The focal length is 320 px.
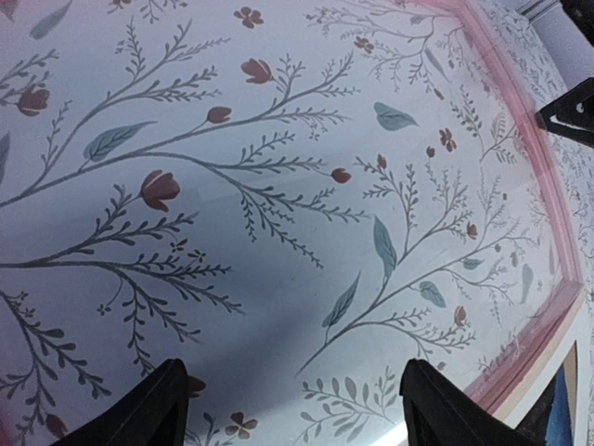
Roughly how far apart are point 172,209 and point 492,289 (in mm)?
190

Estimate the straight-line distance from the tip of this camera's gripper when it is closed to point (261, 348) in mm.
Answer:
24

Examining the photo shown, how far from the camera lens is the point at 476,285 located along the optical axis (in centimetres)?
16.7

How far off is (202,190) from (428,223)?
11.6cm

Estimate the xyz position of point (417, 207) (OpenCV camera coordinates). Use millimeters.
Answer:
(65, -6, 160)

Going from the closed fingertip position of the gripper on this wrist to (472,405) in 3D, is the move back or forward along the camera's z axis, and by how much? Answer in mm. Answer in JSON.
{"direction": "back", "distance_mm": 32}

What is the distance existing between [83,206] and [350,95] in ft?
0.456

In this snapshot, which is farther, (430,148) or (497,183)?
(497,183)

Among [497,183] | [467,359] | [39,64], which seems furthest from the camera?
[497,183]

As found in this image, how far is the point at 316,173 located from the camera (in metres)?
0.141

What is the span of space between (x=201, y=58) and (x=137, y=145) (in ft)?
0.176

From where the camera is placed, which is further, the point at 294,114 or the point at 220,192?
the point at 294,114

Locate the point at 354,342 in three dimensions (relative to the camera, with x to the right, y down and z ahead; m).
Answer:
(0.026, 0.054, 0.129)

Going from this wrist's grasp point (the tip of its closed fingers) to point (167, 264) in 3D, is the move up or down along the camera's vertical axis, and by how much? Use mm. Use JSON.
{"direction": "up", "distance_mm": 35}

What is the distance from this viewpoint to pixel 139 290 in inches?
4.04

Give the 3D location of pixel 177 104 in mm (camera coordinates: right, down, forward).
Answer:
(-50, -49, 123)

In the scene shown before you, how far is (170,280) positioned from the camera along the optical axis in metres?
0.108

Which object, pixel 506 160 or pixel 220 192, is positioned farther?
pixel 506 160

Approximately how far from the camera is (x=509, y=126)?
231 mm

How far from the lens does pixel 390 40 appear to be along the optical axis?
7.43 inches

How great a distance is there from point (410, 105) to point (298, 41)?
0.078 metres

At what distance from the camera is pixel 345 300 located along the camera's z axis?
13.2cm

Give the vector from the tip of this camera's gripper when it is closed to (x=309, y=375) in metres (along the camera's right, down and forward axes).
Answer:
(0.006, 0.012, 0.025)

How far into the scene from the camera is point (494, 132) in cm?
21.6

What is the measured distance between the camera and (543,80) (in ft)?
1.081

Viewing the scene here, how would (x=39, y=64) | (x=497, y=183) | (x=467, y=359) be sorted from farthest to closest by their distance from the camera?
(x=497, y=183), (x=467, y=359), (x=39, y=64)

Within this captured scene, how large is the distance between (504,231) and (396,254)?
10.8 centimetres
